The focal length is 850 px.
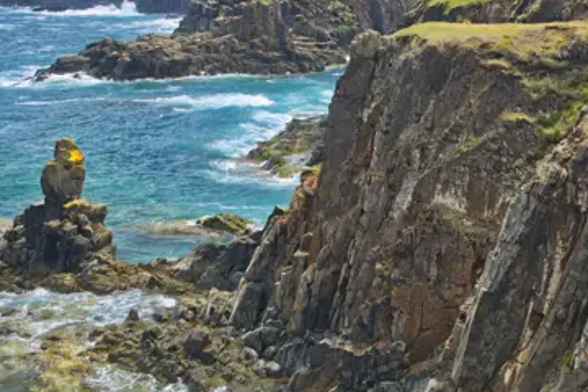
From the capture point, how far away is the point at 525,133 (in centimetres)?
3512

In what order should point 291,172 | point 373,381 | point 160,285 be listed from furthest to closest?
point 291,172
point 160,285
point 373,381

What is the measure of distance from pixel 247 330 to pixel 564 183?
2296 centimetres

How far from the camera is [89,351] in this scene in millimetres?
43398

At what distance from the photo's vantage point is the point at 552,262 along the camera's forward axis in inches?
913

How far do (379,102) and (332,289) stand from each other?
9.51 metres

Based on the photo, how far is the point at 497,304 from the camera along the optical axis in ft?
79.3

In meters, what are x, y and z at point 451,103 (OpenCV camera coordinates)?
(6.97, -4.07, 37.46)

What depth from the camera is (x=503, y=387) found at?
2328 centimetres

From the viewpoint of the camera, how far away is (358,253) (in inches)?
1530

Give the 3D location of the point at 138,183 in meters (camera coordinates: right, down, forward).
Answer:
(-13.67, -1.03, 76.11)

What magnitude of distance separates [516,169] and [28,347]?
26.7 metres

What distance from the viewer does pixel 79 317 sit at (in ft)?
158

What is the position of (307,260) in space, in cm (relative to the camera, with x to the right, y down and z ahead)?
(70, 318, 4178)

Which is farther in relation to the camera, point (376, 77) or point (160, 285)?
point (160, 285)

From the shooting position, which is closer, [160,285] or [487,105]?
[487,105]

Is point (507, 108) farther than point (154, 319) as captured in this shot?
No

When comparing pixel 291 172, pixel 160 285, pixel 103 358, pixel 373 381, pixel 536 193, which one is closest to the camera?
pixel 536 193

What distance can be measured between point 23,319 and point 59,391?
971cm

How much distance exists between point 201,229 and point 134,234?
4810mm

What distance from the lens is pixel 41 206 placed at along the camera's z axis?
5587 cm

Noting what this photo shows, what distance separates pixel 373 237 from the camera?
38518 mm

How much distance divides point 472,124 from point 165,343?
1844cm
